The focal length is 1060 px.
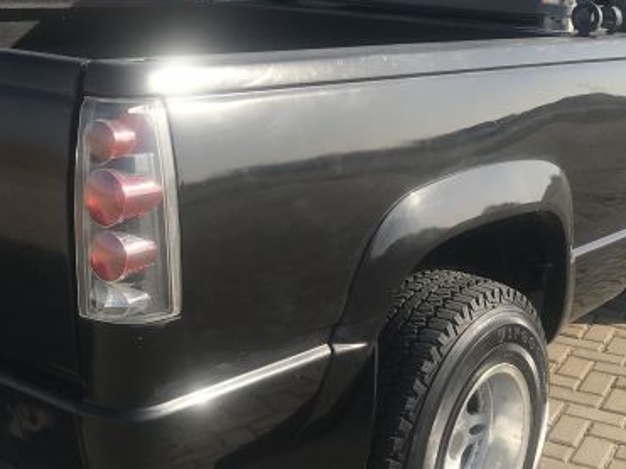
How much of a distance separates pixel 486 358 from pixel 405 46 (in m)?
0.87

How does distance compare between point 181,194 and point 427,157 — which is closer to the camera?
point 181,194

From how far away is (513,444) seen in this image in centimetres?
309

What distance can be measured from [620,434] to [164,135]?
2574mm

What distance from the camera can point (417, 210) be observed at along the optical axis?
2473mm

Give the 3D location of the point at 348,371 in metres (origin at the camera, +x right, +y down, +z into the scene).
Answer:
(0.08, 0.31, 2.47)

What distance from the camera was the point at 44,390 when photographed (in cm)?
211

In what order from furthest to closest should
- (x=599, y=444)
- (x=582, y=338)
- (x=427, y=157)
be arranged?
1. (x=582, y=338)
2. (x=599, y=444)
3. (x=427, y=157)

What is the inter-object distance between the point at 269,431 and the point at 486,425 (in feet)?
3.04

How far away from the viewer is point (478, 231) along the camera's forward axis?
2959mm

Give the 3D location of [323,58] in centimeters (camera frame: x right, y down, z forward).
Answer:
(2, -38, 226)

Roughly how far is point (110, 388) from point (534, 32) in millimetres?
2075

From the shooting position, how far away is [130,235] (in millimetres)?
1953

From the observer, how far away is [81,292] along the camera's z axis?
78.4 inches

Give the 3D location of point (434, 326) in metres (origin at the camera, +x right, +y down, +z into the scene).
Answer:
(0.30, 0.23, 2.63)

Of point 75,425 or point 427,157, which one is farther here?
point 427,157

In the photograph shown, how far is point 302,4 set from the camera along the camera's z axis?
4.27 m

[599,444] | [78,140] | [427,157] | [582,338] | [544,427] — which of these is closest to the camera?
[78,140]

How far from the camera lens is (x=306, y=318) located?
2.30m

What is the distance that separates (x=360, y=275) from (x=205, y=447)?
51 cm

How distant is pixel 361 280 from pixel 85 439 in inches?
27.6

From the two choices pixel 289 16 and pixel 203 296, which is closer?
pixel 203 296

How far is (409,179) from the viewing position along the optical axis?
2.45m
